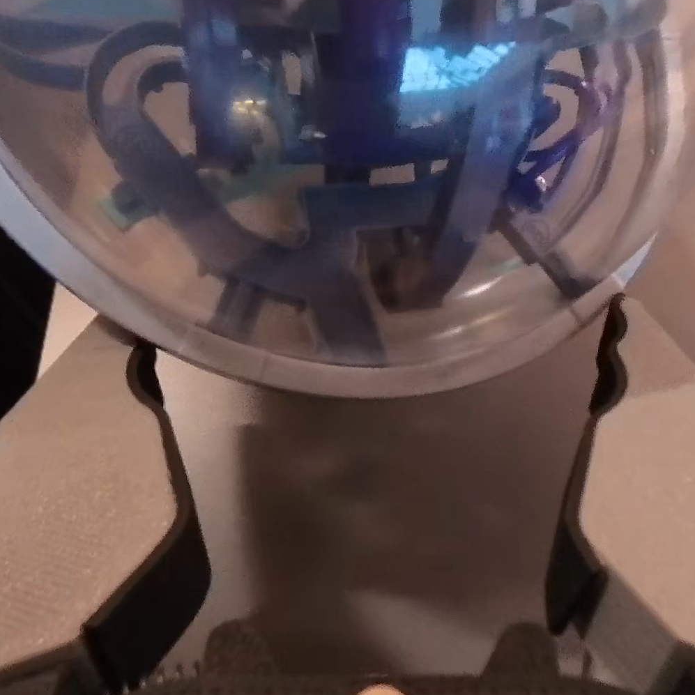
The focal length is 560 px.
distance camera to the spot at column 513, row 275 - 9 centimeters.
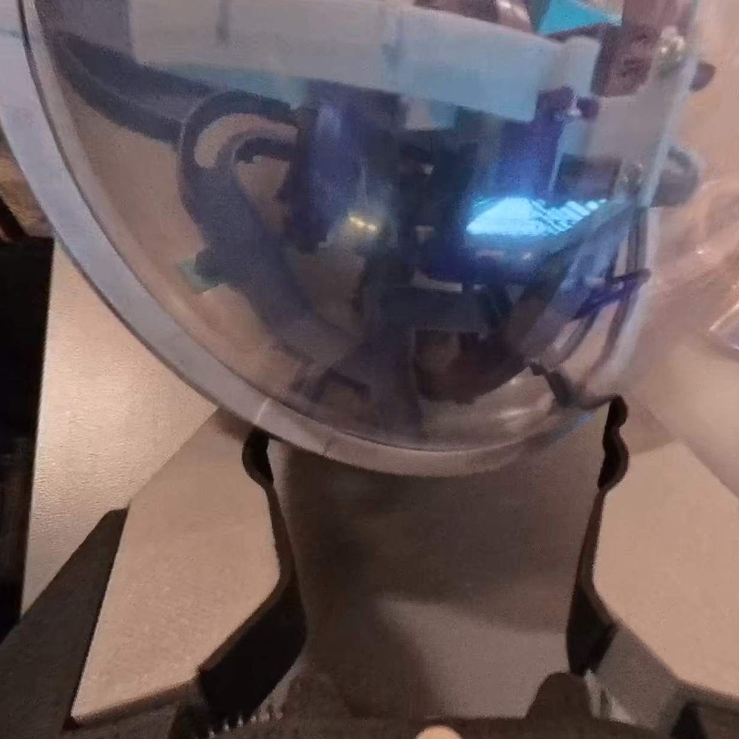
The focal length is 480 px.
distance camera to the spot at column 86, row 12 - 8 centimeters.
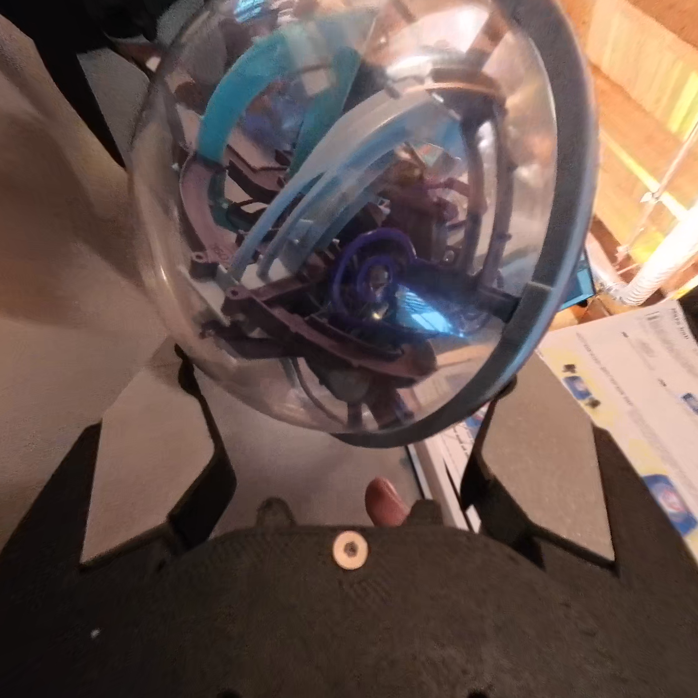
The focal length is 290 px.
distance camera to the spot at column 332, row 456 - 26 centimeters.
